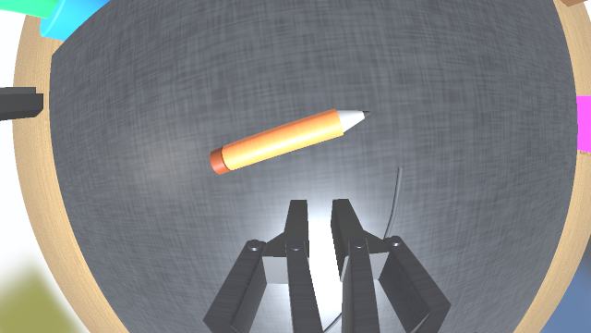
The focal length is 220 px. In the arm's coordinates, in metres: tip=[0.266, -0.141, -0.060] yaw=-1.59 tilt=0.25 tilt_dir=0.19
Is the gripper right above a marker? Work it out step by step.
Marker: pixel (284, 139)
Going straight down, the gripper lands at: (318, 205)
Gap right in the image ≈ -0.017 m
Gap up in the image ≈ 0.038 m
Image right, in the arm's axes = (cos(yaw), sin(yaw)) = (cos(-1.59), sin(-1.59)) = (-0.019, -1.000)
Image up, in the arm's axes = (-sin(yaw), cos(yaw)) = (1.000, -0.019)
Move = gap right × image right + gap up × image up = -0.017 × (-0.019, -1.000) + 0.038 × (1.000, -0.019) = (0.038, 0.016) m
New position = tip + move = (0.266, -0.141) + (0.038, 0.016) = (0.304, -0.125) m
Length of the move = √(0.038² + 0.016²) = 0.041 m
Lined up (within 0.02 m)? 0.041 ≥ 0.02, so no
